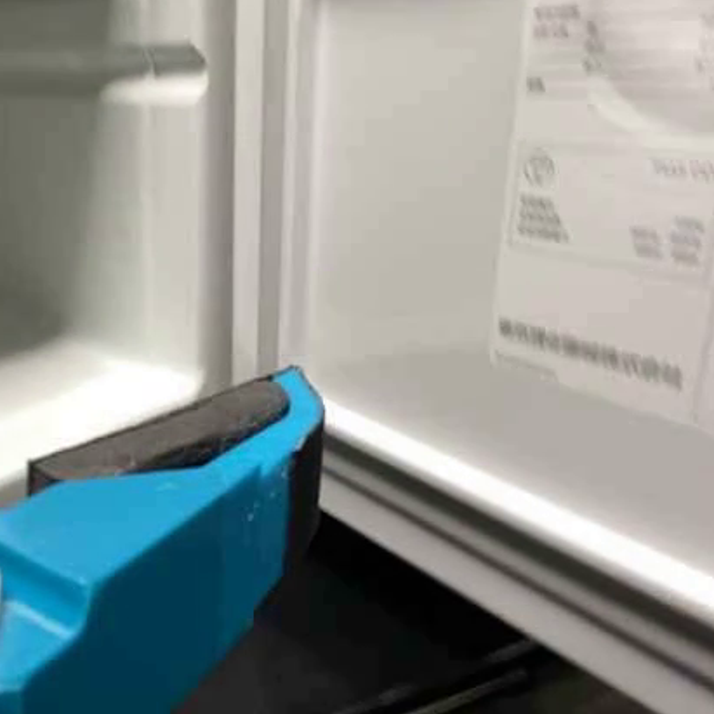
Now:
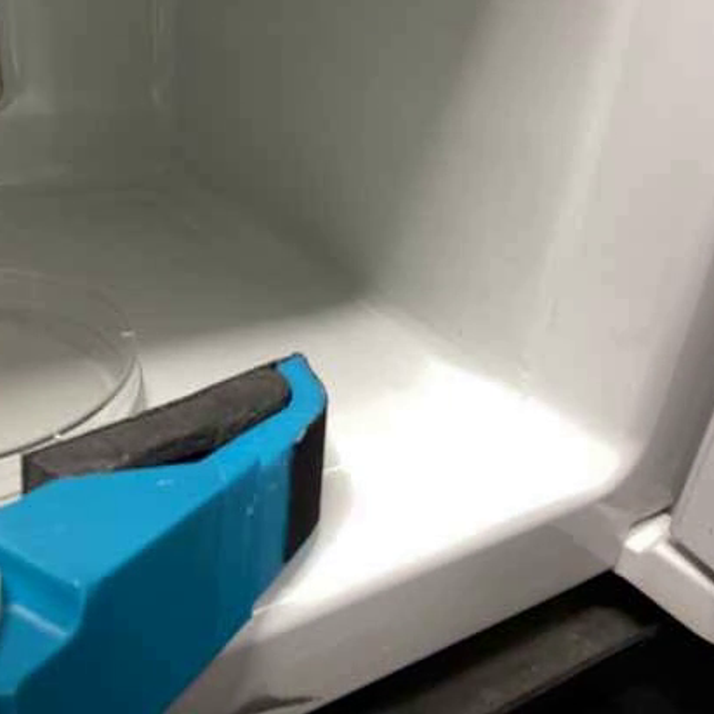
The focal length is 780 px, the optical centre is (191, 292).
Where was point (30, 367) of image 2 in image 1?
out of view
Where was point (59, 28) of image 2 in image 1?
out of view
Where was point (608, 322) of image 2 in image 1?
[176, 307]
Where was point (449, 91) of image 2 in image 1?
[83, 198]
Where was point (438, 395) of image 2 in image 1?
[106, 374]
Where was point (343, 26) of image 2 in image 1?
[19, 166]
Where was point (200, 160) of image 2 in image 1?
out of view
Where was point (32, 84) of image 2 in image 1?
out of view
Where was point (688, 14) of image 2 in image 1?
[171, 150]
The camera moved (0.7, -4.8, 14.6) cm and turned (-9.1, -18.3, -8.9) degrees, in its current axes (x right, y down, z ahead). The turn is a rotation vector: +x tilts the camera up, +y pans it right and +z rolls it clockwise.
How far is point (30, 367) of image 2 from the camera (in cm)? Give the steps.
Match in image 1: out of view, so can't triangulate
Depth by eye ~ 23.1 cm
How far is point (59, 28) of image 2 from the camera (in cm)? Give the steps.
Match in image 1: out of view, so can't triangulate
Depth by eye ~ 36.2 cm
